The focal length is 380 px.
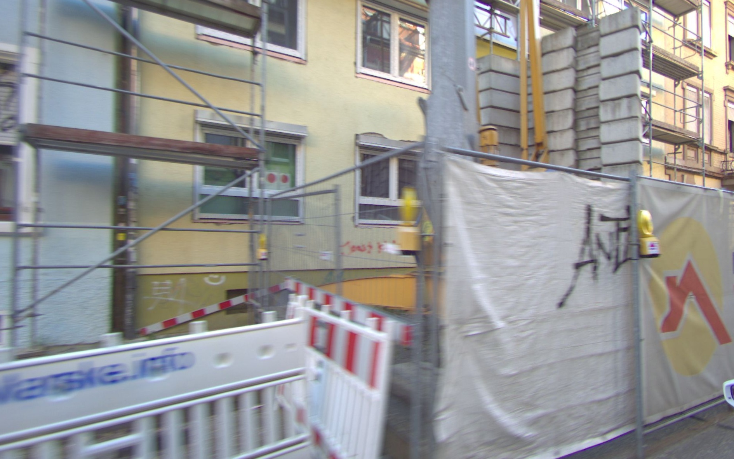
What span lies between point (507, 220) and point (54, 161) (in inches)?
221

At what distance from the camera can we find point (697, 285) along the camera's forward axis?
3274 millimetres

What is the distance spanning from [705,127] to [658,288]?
15.9 m

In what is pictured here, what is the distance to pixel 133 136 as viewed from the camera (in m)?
4.68

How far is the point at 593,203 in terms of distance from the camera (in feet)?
8.68

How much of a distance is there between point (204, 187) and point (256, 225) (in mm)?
1297

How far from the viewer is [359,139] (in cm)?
714

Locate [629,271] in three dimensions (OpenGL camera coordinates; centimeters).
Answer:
(190, -29, -274)

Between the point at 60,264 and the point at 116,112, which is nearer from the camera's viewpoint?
the point at 60,264

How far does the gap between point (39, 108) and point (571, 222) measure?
20.2 feet

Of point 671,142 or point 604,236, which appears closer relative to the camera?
point 604,236

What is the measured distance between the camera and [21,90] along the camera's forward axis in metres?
4.80

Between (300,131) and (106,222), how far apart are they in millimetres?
3172

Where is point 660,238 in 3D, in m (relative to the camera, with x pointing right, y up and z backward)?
(2.33, -0.07, -3.01)

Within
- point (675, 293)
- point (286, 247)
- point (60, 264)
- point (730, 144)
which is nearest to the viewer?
point (675, 293)

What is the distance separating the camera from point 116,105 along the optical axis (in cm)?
544

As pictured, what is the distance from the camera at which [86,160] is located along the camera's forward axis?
202 inches

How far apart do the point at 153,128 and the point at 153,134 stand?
3.44 feet

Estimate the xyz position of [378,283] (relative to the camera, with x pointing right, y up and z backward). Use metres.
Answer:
(0.16, -0.75, -5.48)

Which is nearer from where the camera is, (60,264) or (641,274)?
(641,274)

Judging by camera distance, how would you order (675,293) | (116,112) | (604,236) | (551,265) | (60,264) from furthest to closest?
(116,112) > (60,264) > (675,293) > (604,236) > (551,265)

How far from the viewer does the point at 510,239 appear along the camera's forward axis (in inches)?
89.4

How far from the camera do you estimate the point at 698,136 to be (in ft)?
45.6
